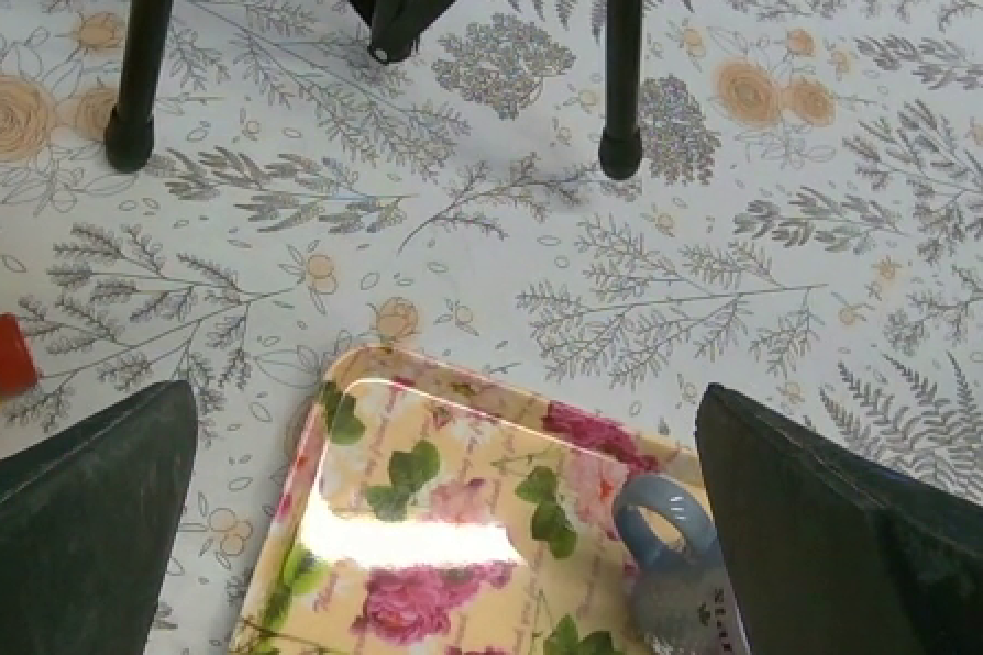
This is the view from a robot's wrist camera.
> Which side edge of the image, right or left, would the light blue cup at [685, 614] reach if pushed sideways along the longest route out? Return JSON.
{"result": "left"}
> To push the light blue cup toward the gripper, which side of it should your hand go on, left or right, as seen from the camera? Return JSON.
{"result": "right"}
